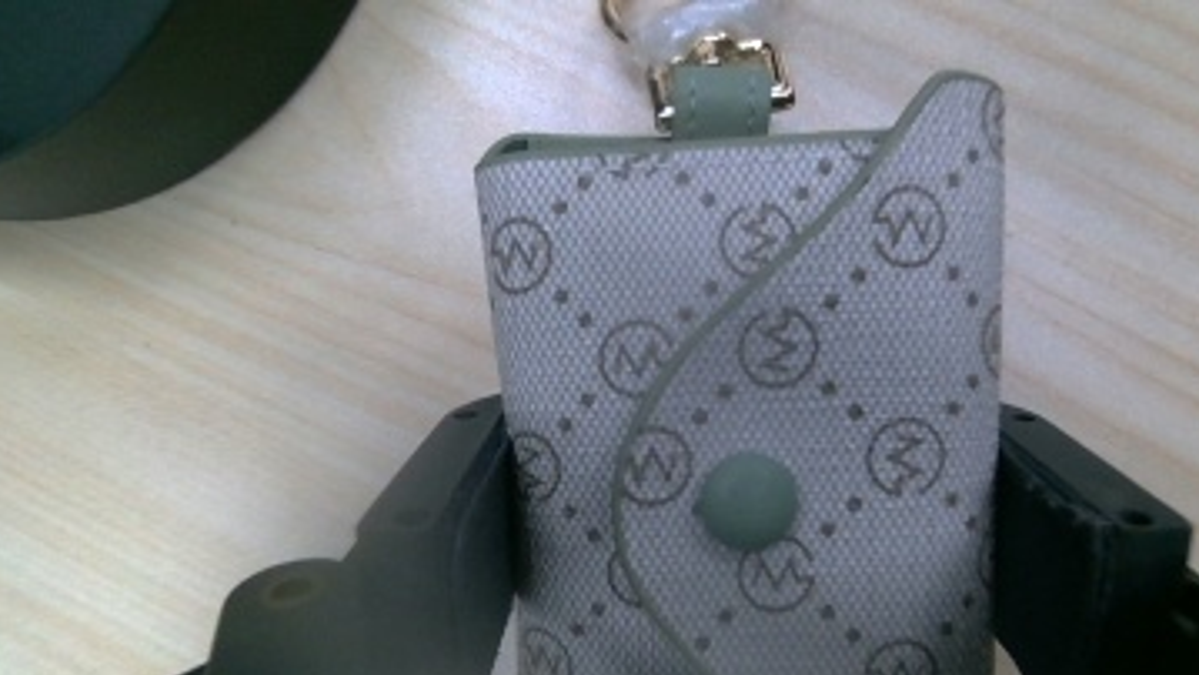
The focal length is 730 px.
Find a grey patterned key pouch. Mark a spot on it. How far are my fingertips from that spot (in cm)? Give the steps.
Where the fingertips would meet: pixel (727, 442), depth: about 11.2 cm
Grey patterned key pouch: pixel (746, 282), depth: about 7.5 cm
Forward = object depth - fingertip depth = 7.5 - 11.2 = -3.7 cm
Right of the fingertips: about -0.1 cm
Down from the fingertips: about -1.9 cm
Distance = sqrt(forward^2 + right^2 + down^2) = sqrt((-3.7)^2 + (-0.1)^2 + (-1.9)^2) = 4.2 cm
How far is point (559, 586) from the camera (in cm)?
8.3
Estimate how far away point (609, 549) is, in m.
0.081
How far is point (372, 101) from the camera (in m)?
0.121
